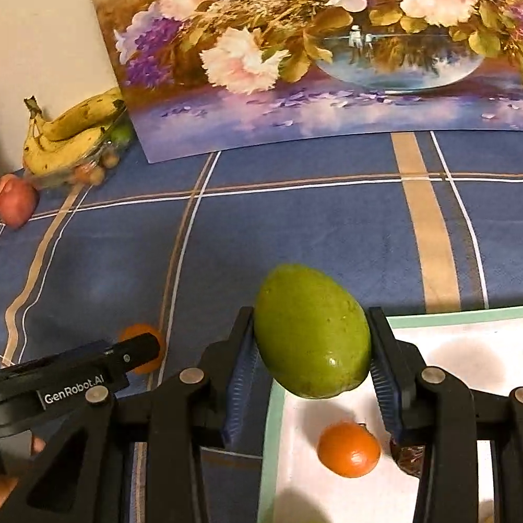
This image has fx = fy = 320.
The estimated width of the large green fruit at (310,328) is 3.9 centimetres.
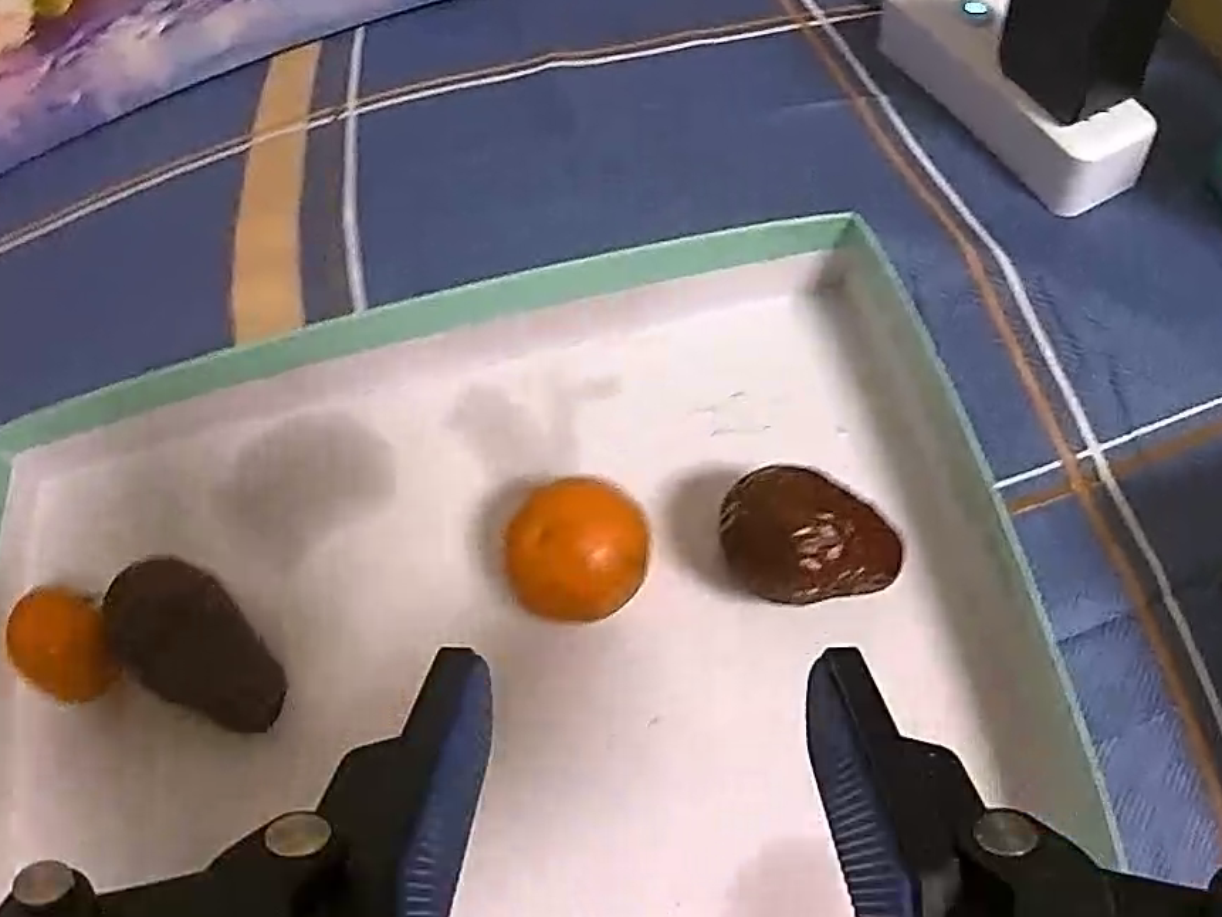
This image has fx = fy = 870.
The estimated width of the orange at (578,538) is 3.4 centimetres.
